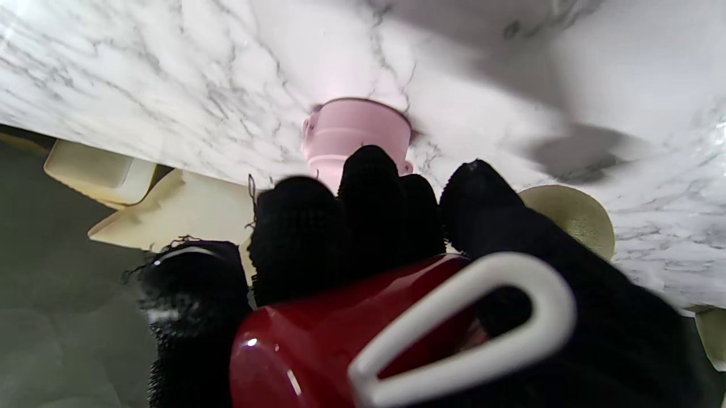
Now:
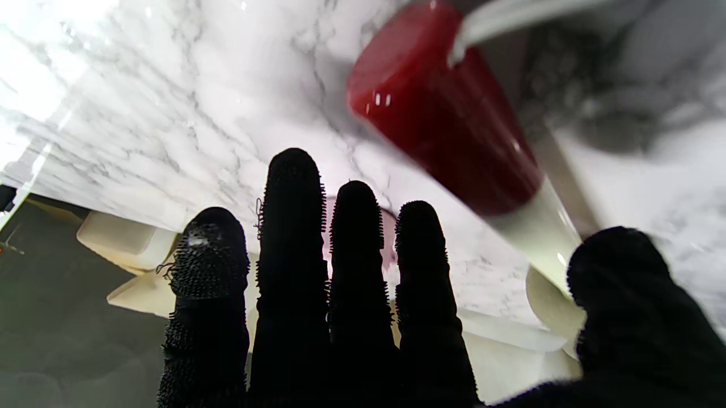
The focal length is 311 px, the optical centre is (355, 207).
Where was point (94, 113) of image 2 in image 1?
out of view
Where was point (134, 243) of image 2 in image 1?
[110, 175]
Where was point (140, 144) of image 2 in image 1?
[111, 28]
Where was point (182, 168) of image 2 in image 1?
[163, 66]
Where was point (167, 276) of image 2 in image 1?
[150, 211]
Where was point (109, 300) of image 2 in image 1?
[90, 236]
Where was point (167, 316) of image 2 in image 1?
[154, 251]
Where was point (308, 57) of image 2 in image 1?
out of view
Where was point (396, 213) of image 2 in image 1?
[411, 119]
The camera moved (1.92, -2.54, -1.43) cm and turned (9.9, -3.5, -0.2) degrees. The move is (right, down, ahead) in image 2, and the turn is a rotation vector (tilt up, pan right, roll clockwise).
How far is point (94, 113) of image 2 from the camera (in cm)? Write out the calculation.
Same point in image 1: out of view, so can't triangulate
Depth by eye ≈ 18.0 cm
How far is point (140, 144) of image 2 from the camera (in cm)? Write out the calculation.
Same point in image 1: (111, 28)
Lens distortion: small
With the camera's turn undone = (111, 28) rotated by (-9.9, 3.5, 0.2) degrees = (157, 99)
Parallax in y = 99 − 144 = -45 px
Pixels from centre = 99 − 207 = -108 px
Depth = (focal length × move down − pixels from centre × move ahead) ÷ parallax = (311 × (-2.54) − (-108) × (-1.43)) ÷ (-45) = (-789.94 − 154.44) ÷ (-45) = -944.38 ÷ (-45) = 21.0 cm
